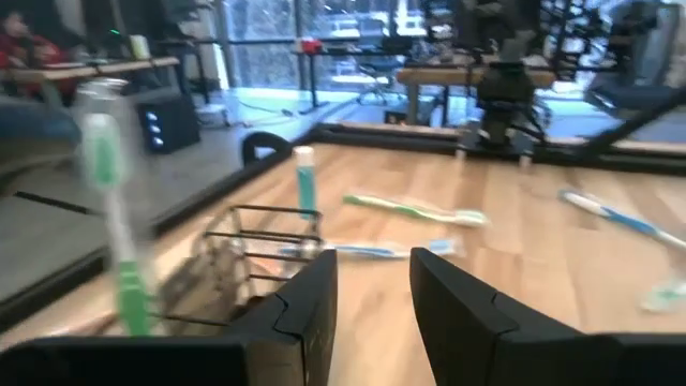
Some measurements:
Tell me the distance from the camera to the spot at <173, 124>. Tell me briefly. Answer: Roughly 3.48 m.
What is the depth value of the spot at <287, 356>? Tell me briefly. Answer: Looks like 0.05 m.
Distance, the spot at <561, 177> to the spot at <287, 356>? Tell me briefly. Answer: approx 0.61 m
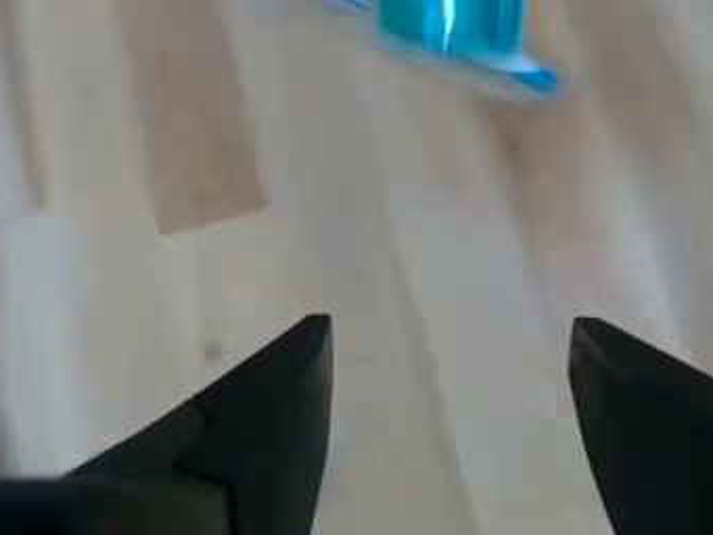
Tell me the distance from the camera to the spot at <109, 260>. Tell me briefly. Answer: Roughly 0.27 m.
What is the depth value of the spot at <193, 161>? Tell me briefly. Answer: Looks like 0.27 m.
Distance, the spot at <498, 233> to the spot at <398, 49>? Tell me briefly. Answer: approx 0.09 m
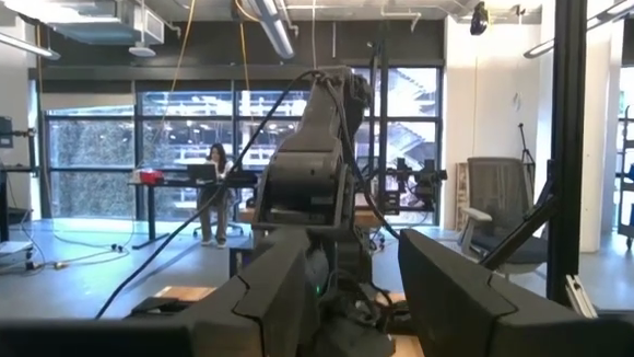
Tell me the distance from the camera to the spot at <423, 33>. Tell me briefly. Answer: Roughly 4.43 m.
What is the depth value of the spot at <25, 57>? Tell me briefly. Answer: Looks like 4.53 m.
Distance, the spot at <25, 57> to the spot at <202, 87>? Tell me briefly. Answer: approx 2.27 m
